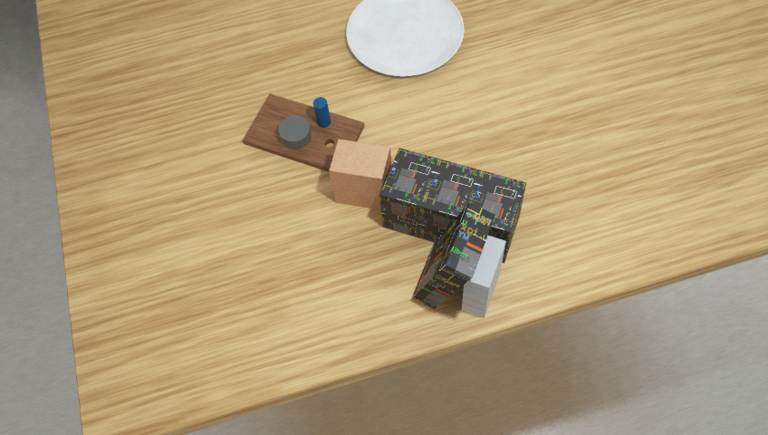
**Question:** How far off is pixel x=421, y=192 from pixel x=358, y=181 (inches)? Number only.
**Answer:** 4

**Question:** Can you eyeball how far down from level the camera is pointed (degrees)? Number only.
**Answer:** 61

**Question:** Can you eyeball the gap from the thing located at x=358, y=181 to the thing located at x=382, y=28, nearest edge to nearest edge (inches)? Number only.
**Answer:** 7

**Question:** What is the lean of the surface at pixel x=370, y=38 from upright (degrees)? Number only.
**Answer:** 90

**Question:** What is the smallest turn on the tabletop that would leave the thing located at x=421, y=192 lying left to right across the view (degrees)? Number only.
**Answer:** 20

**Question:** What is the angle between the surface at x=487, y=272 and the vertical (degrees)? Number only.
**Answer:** 89

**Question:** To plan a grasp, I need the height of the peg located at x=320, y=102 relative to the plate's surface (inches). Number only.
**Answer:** 2

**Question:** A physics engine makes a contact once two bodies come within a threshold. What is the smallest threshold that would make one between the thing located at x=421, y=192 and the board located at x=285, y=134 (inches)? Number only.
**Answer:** 3

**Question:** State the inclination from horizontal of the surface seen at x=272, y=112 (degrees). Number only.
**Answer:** 0

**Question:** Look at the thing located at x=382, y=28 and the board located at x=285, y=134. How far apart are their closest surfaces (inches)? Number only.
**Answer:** 4

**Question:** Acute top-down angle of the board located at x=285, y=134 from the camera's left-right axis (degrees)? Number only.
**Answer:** 22

